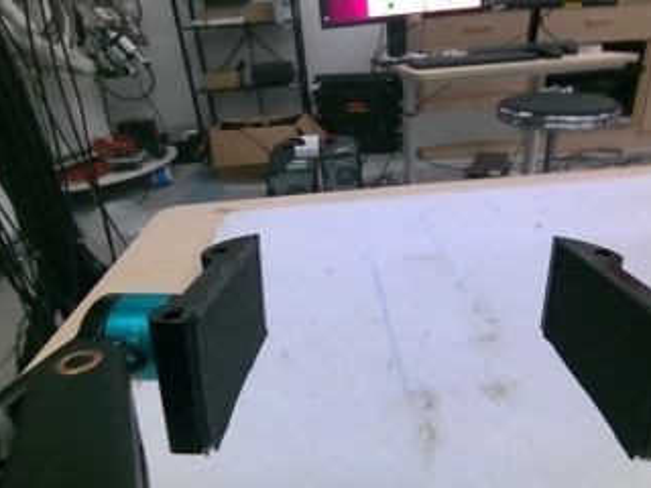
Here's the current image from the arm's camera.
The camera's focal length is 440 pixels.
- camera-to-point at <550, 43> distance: 168 centimeters
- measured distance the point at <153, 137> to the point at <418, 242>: 297 centimeters
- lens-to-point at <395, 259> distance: 33 centimeters
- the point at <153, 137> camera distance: 298 centimeters
